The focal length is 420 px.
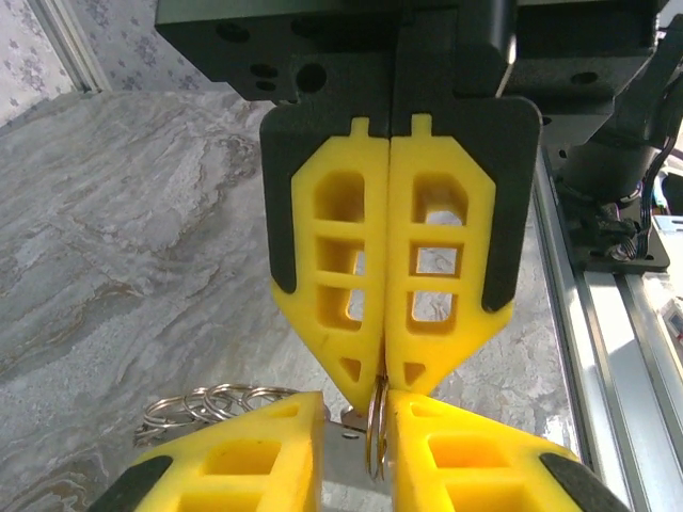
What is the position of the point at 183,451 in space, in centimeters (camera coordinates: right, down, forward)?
(-2.6, 3.1, 6.6)

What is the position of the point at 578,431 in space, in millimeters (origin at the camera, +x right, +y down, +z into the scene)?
(136, 103, 243)

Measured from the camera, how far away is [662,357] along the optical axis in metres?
0.27

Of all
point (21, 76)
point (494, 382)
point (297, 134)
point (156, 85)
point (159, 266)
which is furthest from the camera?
point (156, 85)

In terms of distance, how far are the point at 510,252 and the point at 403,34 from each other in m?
0.04

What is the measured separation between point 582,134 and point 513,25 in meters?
0.06

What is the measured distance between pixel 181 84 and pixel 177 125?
0.752ft

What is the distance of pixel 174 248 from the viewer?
38.8 centimetres

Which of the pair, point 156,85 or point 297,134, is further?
point 156,85

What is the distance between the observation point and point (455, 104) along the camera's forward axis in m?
0.07

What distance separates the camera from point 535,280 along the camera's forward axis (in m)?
0.33

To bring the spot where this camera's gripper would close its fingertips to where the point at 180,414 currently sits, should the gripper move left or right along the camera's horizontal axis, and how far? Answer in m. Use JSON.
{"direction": "left", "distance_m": 0.109}

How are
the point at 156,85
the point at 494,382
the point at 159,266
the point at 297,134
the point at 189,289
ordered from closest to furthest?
the point at 297,134 < the point at 494,382 < the point at 189,289 < the point at 159,266 < the point at 156,85

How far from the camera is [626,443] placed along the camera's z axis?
0.777 feet

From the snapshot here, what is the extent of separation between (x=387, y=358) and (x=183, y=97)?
2.139ft

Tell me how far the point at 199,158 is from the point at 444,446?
0.49 meters

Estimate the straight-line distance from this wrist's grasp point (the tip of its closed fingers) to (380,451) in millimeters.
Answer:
10

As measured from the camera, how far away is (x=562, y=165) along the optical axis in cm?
39.4

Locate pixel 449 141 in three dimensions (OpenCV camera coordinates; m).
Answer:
(0.019, -0.021, 0.076)

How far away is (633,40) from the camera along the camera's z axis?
8.3 cm

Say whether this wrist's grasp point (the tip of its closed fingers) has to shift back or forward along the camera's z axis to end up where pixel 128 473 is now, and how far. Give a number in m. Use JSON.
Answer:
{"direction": "back", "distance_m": 0.032}

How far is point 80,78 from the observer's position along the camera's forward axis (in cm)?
73.7

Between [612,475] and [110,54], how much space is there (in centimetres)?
88.7

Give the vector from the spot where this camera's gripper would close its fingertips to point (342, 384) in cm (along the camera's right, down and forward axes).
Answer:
(-0.2, -0.6, 0.2)

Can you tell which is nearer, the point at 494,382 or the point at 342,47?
the point at 342,47

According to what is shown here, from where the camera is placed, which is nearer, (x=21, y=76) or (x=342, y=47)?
(x=342, y=47)

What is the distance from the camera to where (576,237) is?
0.34 m
